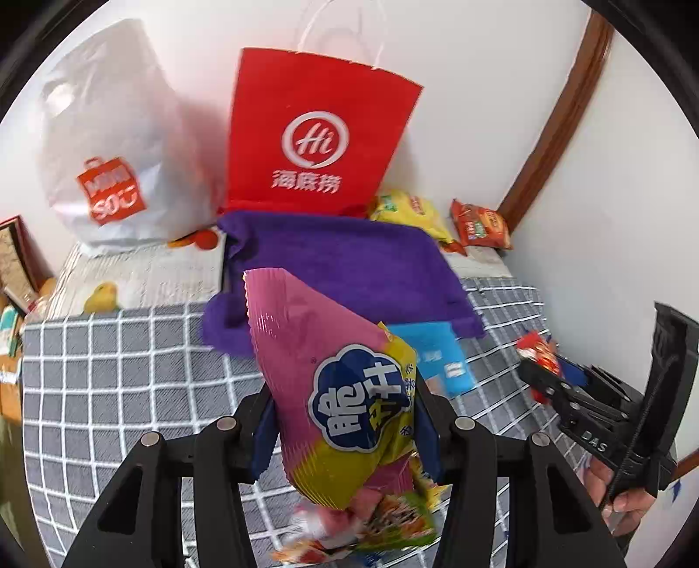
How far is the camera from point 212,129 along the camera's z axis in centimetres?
32.6

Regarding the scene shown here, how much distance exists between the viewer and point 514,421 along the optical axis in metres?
0.301

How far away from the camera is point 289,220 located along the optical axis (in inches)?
15.02

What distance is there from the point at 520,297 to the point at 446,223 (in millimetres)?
250

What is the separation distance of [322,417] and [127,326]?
0.275 m

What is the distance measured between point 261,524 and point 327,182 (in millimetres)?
417

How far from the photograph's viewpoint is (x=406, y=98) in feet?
0.864

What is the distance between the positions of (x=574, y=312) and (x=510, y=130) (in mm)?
467

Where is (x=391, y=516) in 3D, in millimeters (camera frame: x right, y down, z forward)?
(36, 166, 158)

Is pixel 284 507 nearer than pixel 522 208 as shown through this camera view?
Yes

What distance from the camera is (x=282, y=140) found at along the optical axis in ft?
0.959

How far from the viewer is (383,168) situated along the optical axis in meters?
0.356

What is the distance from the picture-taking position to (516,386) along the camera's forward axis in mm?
340

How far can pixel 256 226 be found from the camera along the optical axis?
36.8 centimetres

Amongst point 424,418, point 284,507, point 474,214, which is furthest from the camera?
point 474,214

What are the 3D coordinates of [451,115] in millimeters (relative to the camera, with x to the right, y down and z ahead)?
(213, -377, 410)

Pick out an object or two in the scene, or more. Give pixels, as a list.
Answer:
- checked cloth (109,372)

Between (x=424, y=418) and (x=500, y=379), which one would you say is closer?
(x=424, y=418)
